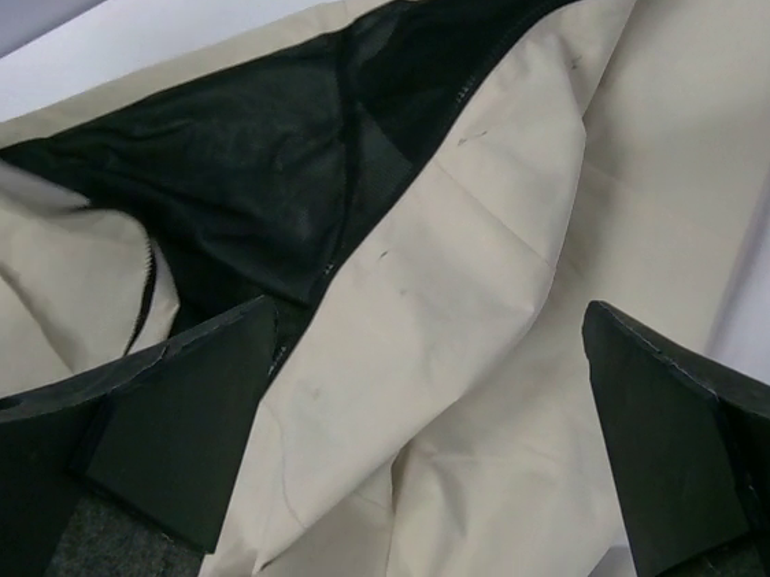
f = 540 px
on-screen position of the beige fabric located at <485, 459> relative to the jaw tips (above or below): below
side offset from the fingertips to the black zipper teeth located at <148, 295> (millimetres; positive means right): -214
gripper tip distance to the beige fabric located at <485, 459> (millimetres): 189
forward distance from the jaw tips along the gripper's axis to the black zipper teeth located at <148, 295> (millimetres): 140
